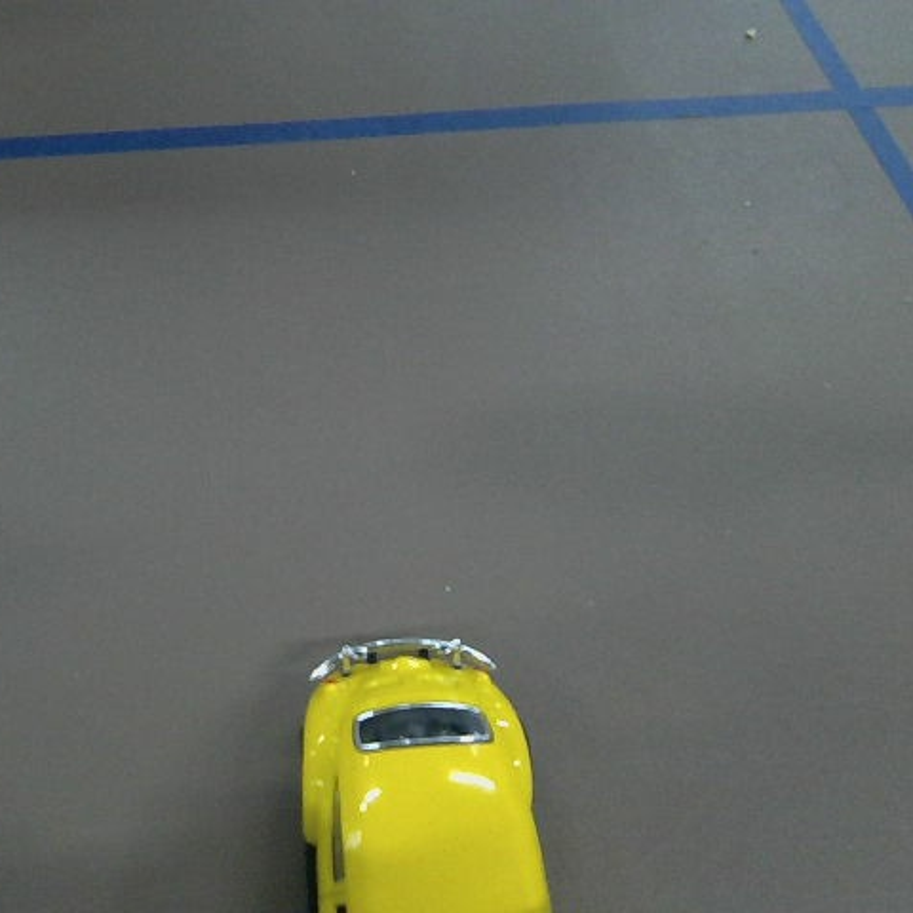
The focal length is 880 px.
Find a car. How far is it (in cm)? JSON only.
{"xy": [419, 822], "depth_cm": 15.7}
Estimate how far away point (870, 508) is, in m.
0.233
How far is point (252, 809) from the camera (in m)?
0.190
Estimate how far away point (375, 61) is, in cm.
32.2
